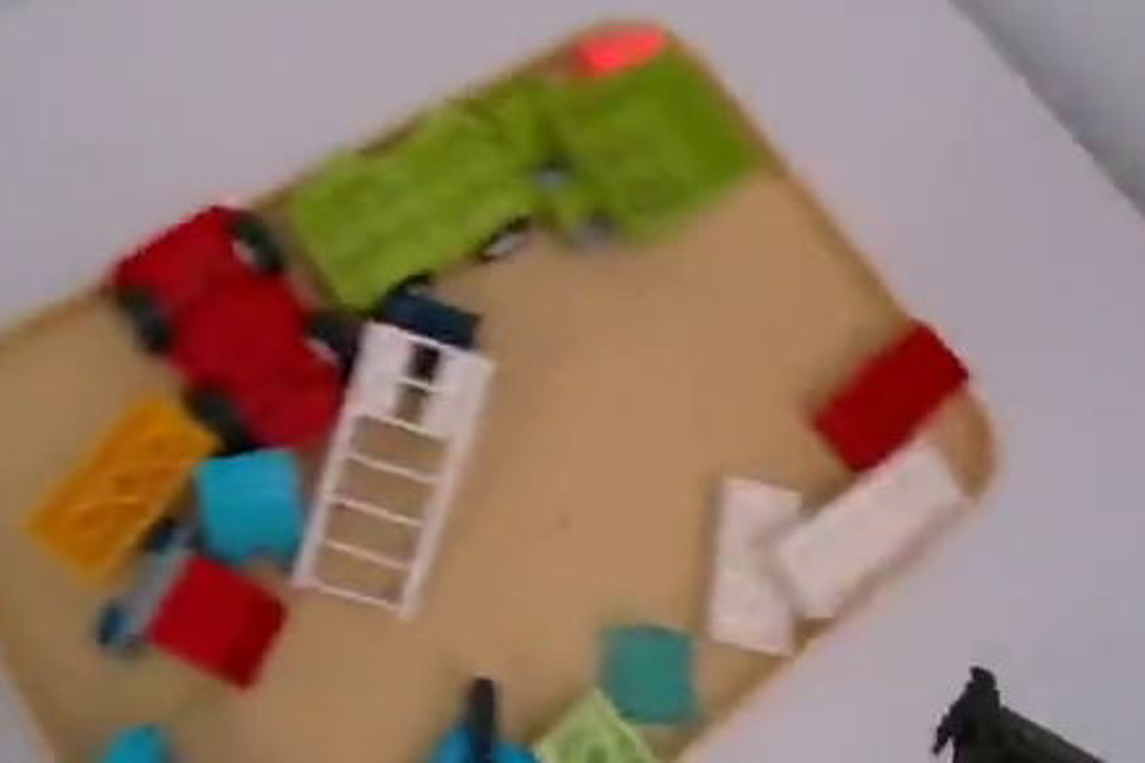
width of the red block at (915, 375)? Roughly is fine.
Somewhere near 32 mm.
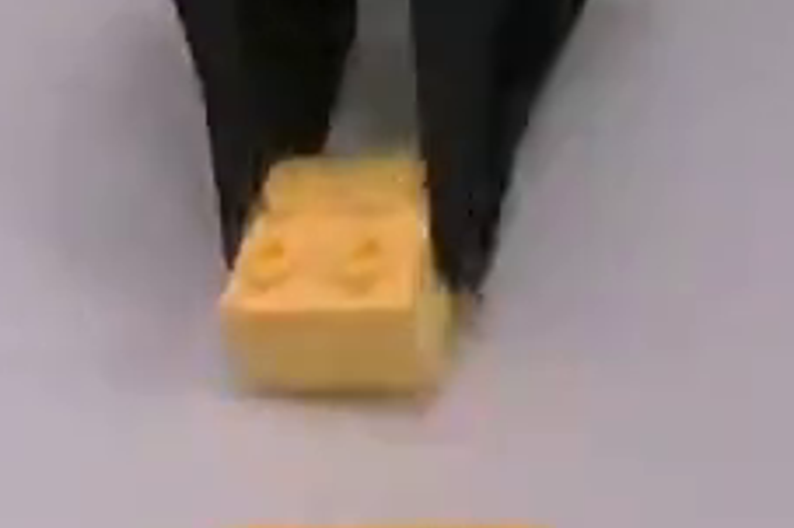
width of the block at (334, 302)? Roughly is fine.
Somewhere near 33 mm.
